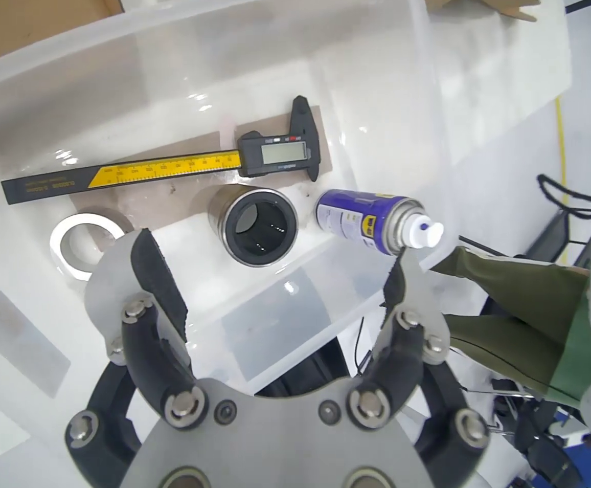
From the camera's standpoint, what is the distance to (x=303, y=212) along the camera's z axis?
244 mm

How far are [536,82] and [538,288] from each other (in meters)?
0.621

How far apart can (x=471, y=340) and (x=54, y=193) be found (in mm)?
1147

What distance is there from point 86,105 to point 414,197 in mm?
261

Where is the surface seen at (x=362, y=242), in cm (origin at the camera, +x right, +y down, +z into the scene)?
(5.3, -0.1, 19.7)

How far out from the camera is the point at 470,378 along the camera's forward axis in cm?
185.8

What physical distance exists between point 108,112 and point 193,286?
0.484 feet

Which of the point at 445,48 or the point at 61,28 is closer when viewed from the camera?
the point at 61,28

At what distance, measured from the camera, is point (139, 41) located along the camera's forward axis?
0.313ft

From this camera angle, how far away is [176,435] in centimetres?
5.3

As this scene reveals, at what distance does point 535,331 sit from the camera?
732 mm

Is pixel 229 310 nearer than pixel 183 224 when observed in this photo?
No

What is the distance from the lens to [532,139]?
5.613 feet

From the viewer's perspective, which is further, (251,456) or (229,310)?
(229,310)

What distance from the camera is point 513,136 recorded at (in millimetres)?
1599

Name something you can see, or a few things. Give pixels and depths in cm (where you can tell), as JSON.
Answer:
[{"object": "pale ring", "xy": [84, 244]}, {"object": "clear bin", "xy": [411, 69]}, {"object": "short metal sleeve", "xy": [254, 224]}, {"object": "blue spray can", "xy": [369, 218], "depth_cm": 18.0}]

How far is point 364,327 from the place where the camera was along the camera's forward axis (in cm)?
87.7

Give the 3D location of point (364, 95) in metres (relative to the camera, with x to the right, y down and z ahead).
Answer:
(0.071, -0.151, 0.246)
